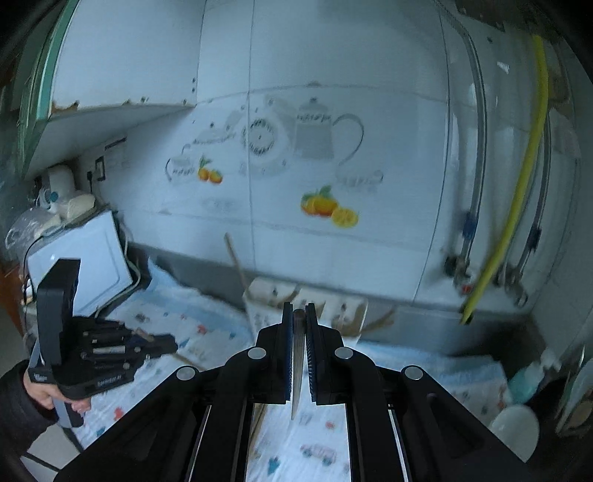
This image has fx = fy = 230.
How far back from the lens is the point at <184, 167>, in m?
0.428 metres
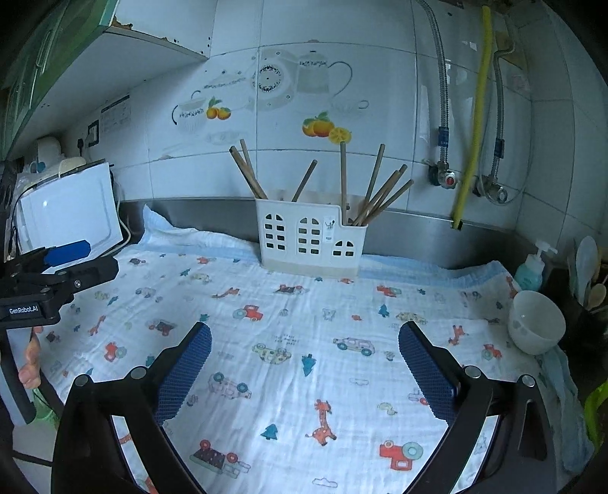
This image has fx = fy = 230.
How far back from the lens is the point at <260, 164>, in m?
0.473 metres
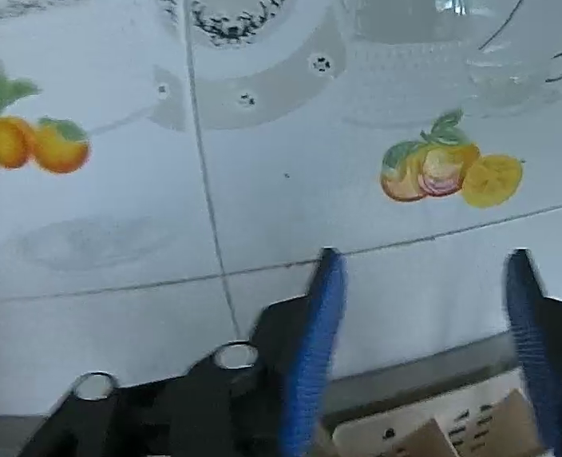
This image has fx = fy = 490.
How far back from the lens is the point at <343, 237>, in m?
0.294 metres
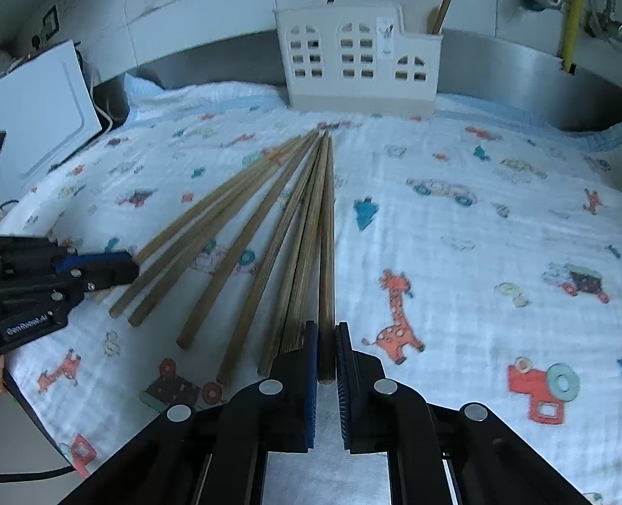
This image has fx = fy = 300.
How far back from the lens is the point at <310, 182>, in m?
0.224 metres
